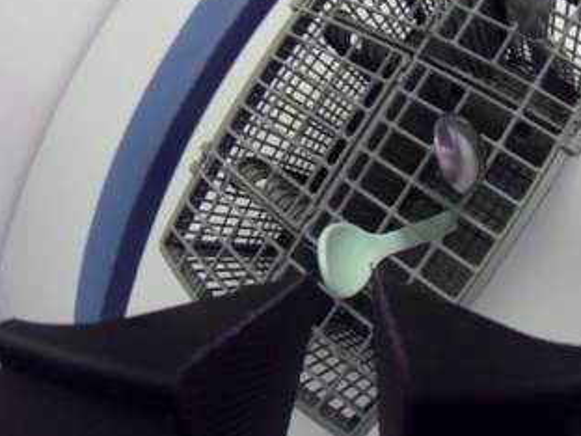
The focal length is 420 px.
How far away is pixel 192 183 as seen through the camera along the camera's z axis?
222 millimetres

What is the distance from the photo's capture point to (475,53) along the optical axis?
15.3cm

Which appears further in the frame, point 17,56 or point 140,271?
point 17,56

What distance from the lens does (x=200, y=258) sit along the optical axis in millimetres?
219

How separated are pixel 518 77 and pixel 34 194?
68.8cm

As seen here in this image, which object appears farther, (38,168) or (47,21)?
(38,168)

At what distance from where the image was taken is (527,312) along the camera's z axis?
0.759 ft

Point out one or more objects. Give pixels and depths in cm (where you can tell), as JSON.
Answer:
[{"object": "metal spoon", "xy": [457, 148], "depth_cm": 12.6}, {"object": "pale green spoon", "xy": [386, 246]}]

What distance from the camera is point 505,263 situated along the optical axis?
24.2 cm

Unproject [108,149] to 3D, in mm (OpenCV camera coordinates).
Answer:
(-225, -76, 480)

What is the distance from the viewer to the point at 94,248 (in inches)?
4.11

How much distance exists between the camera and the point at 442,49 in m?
0.157

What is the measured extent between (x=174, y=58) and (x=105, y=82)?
0.493 m

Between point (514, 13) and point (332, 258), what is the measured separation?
0.116 metres

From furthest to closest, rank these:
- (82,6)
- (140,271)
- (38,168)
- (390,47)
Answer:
(38,168)
(82,6)
(140,271)
(390,47)

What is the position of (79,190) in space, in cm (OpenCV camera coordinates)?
(-28.3, -2.8, 51.3)

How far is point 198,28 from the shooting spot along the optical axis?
0.087m
